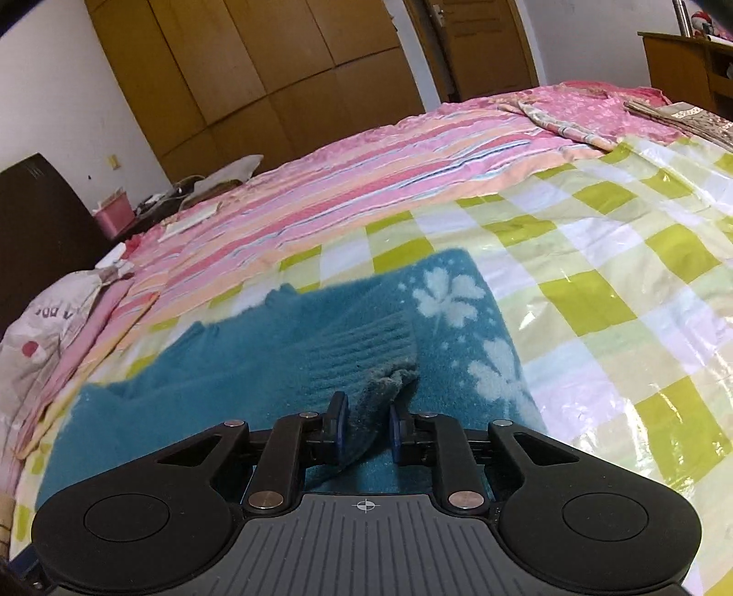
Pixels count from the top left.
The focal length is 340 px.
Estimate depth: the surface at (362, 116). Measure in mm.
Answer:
Looks like 1790 millimetres.
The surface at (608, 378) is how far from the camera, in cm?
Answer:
Around 15.2 centimetres.
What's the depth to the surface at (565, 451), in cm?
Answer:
The depth is 6.7 centimetres.
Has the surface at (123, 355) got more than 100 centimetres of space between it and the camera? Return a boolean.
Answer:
false
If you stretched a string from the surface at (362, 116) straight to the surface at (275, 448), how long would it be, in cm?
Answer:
Best guess: 210.8 centimetres.
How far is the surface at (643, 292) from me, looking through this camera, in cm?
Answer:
About 18.0 centimetres.
